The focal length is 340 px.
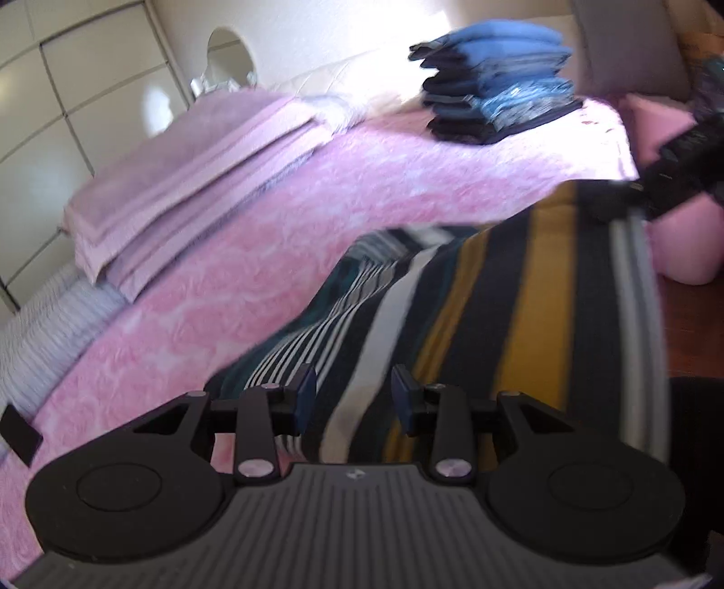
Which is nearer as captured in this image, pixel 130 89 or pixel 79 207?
pixel 79 207

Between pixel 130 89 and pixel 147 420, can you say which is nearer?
pixel 147 420

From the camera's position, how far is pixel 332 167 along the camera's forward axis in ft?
2.723

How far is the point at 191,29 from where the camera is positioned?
1.446m

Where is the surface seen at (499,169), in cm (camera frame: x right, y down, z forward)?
(24.0, -20.1, 50.3)

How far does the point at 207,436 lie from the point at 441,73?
2.622ft

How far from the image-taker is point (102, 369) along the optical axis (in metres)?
0.454

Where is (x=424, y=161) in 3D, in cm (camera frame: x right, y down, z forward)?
(14.0, -26.3, 64.4)

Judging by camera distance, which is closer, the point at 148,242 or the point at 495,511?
the point at 495,511

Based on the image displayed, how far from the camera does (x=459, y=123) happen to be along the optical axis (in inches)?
26.15

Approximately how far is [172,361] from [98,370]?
0.210 m

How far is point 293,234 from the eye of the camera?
583mm

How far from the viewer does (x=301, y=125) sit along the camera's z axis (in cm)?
88.6

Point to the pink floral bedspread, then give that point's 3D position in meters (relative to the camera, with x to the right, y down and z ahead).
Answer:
[407, 190], at (0.089, -0.170, 0.557)

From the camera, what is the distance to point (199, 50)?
5.055ft

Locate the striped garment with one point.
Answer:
(521, 317)

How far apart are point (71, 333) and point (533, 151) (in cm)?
97.4

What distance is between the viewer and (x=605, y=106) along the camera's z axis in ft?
1.933

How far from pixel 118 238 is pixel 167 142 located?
325mm
